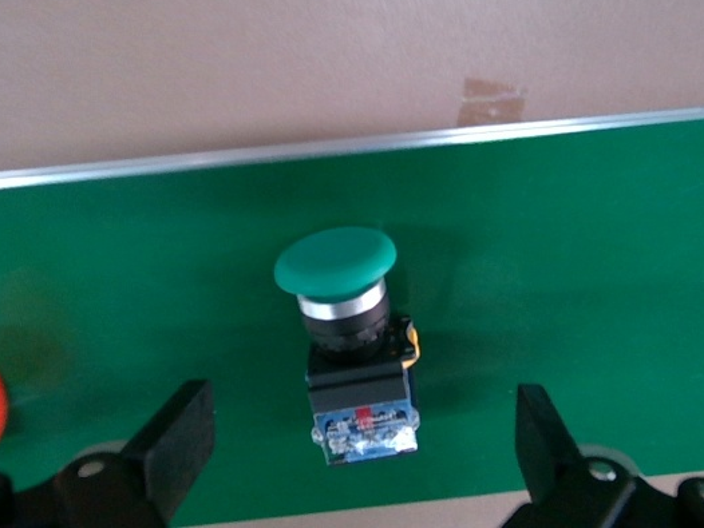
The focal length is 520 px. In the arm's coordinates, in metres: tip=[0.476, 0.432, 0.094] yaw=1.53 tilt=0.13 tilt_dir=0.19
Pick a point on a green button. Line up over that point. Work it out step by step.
Green button: pixel (348, 342)
Spot straight below the gripper: (369, 397)
Error right in the image ≈ -0.007 m
Error up in the image ≈ 0.018 m
Image right, in the arm's axes = (cos(yaw), sin(yaw)) = (cos(1.53), sin(1.53)) = (0.041, 0.999)
Image up, in the arm's axes = (-sin(yaw), cos(yaw)) = (-0.999, 0.041)
Move = error right × image right + error up × image up = -0.007 × (0.041, 0.999) + 0.018 × (-0.999, 0.041) = (-0.018, -0.006) m
New position = tip + move = (0.476, 0.432) + (-0.018, -0.006) = (0.458, 0.426) m
Distance to move = √((-0.018)² + (-0.006)²) = 0.019 m
Already lined up (within 0.02 m)? 0.019 < 0.02, so yes
